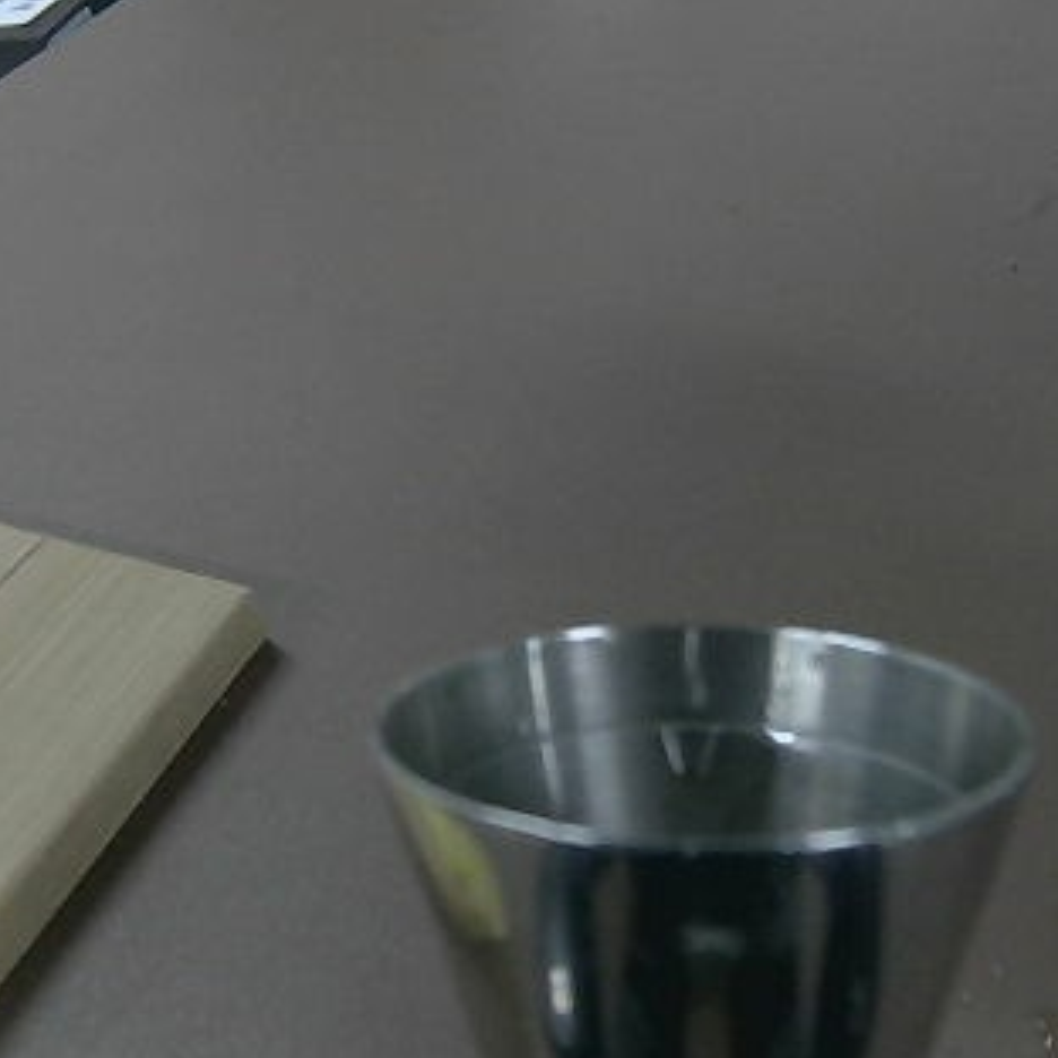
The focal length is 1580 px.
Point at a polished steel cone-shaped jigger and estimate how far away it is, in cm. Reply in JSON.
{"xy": [710, 842], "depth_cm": 9.4}
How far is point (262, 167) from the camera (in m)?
0.596
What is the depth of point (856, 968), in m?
0.101
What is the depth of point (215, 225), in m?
0.565
